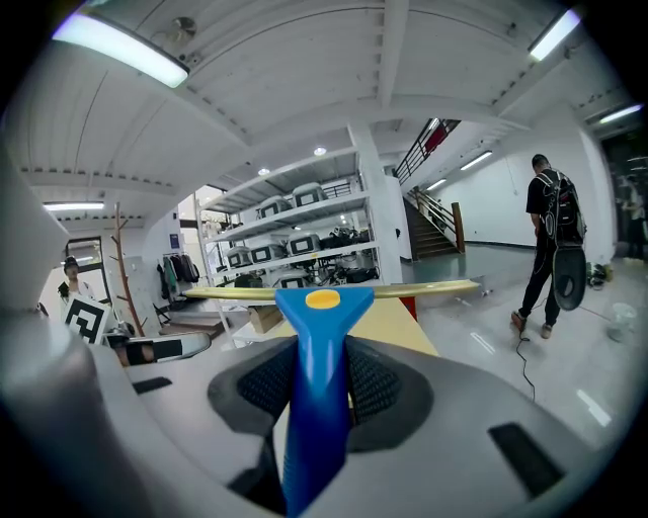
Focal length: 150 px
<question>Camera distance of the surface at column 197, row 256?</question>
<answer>Approx. 462 centimetres</answer>
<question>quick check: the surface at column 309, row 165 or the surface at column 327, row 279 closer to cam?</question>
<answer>The surface at column 309, row 165</answer>
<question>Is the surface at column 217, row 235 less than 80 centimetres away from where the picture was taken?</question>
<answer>No</answer>
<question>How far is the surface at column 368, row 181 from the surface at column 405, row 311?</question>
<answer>Approx. 106 centimetres</answer>
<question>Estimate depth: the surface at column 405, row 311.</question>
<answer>Approx. 59 centimetres</answer>
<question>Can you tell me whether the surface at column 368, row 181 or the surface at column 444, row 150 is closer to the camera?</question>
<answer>The surface at column 368, row 181</answer>
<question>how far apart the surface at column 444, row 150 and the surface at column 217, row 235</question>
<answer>Approx. 494 centimetres</answer>
